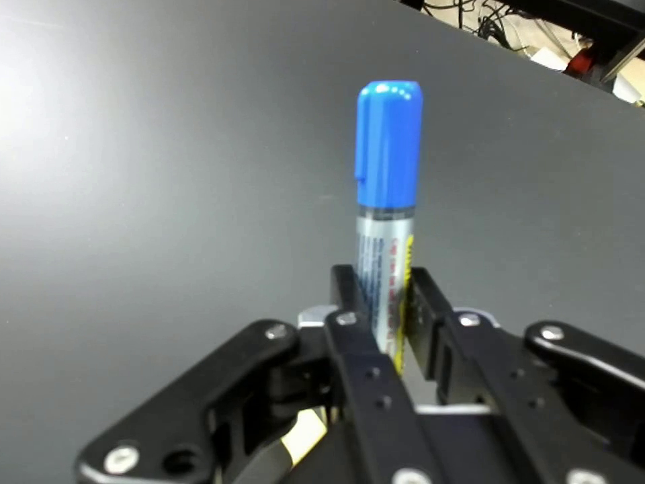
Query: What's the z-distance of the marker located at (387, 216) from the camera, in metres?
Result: 0.149 metres
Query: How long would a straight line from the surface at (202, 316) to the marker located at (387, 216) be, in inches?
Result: 7.0 inches
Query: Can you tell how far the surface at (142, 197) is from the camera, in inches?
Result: 12.3 inches
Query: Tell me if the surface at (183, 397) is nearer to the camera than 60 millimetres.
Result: no
